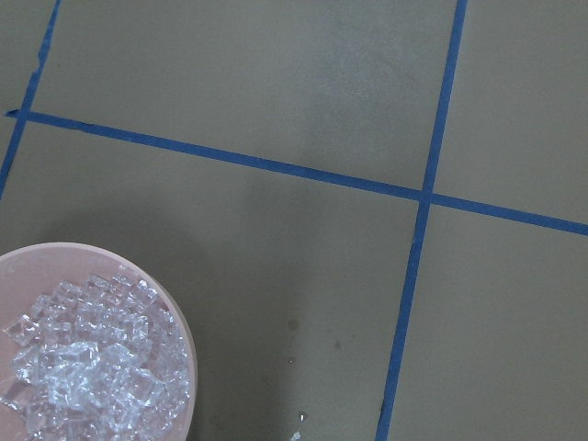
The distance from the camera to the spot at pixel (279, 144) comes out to 0.412 meters.
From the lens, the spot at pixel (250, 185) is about 0.407 meters away.
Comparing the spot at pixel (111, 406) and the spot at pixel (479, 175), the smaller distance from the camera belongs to the spot at pixel (111, 406).
